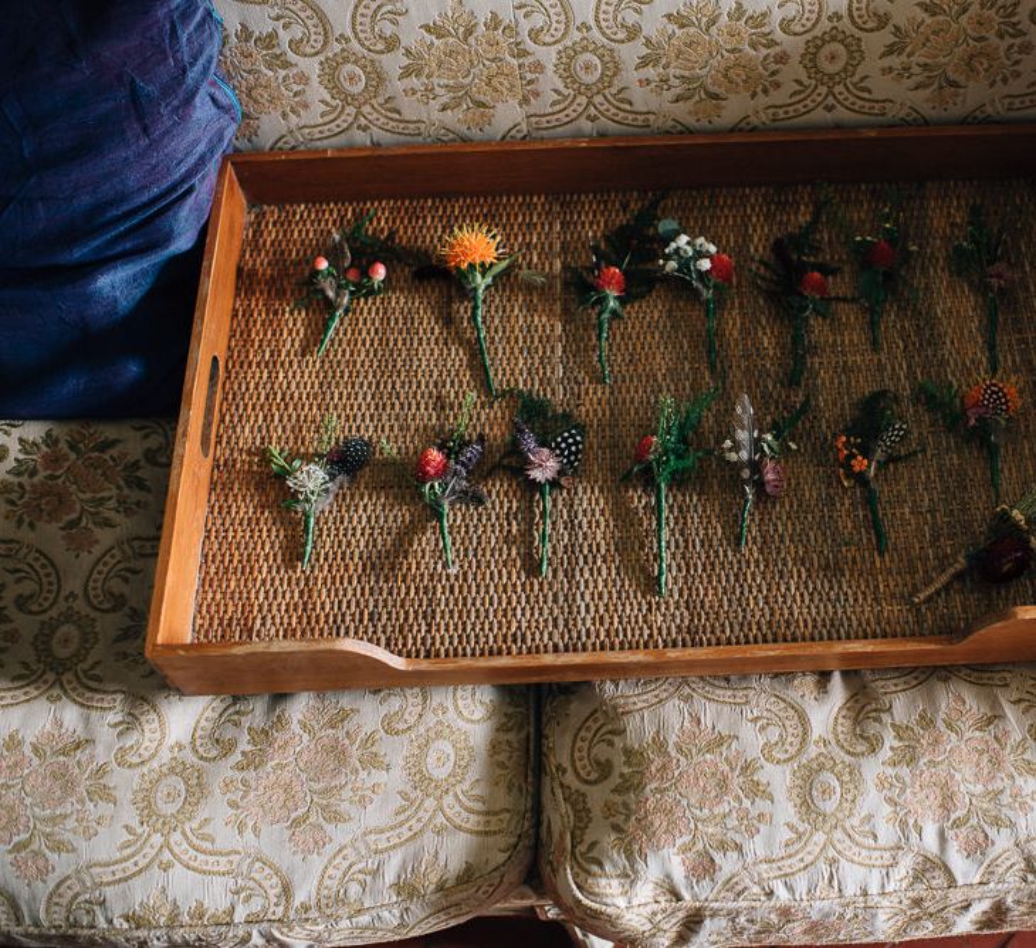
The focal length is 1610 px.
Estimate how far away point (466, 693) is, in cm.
97.0
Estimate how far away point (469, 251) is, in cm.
103.7
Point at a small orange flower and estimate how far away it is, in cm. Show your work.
Location: (470, 247)
Edge pixels: (439, 253), (498, 243)
Span in the image = sqrt((498 - 439)^2 + (253 - 243)^2) = 60 px
Actual span: about 3.9 cm
Depth = focal length * actual span / span in the image = 1610 * 3.9 / 60 = 104.7 cm
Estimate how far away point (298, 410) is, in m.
1.031
